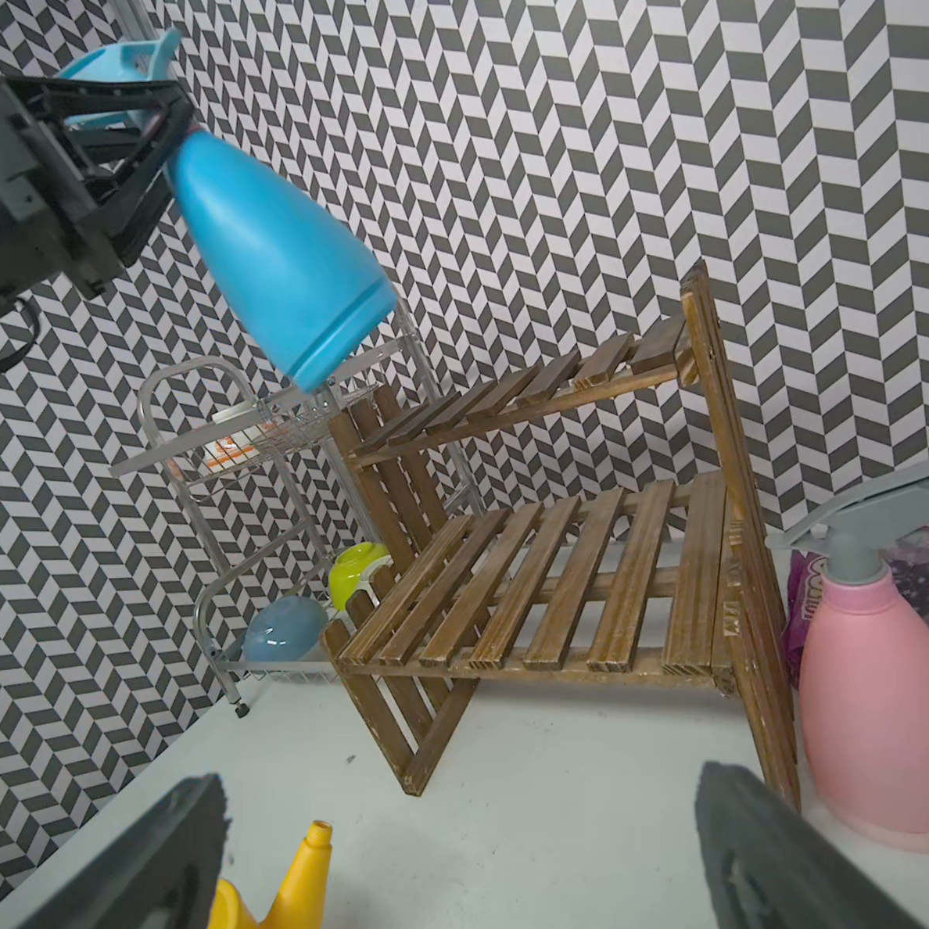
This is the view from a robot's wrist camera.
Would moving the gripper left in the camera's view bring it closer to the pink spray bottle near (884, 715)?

no

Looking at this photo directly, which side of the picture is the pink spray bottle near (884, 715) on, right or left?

right

